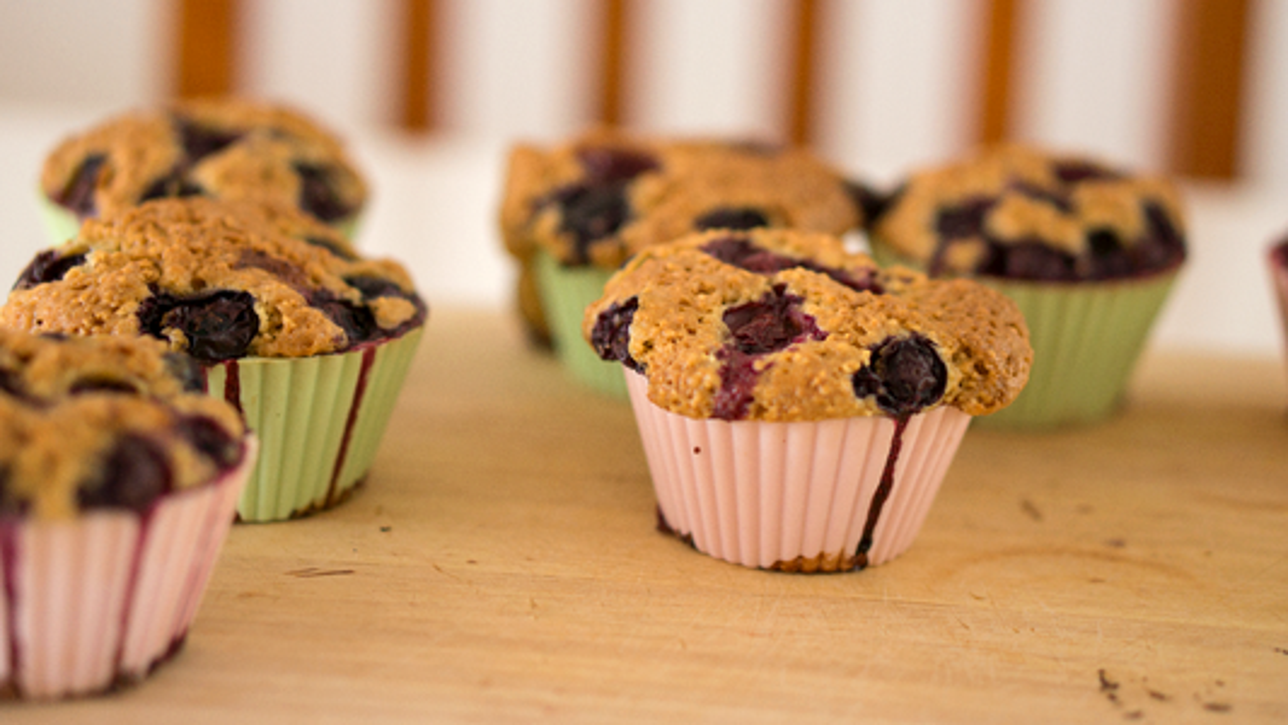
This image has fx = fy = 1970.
will need to grip the blueberry muffin at 801,390, how wide is it
In mm, please. Answer: 77 millimetres.
How far is the blueberry muffin at 801,390 from me, looking through this camera? In mm, please. Answer: 354 millimetres.
Tell me how far it is between the fluted paper baking cup at 796,484 and the blueberry muffin at 801,390. In mm, please. Answer: 22 millimetres.
Give the true size of the golden brown muffin crust at 815,332 along its longest axis. In mm, please. Answer: 83 millimetres.
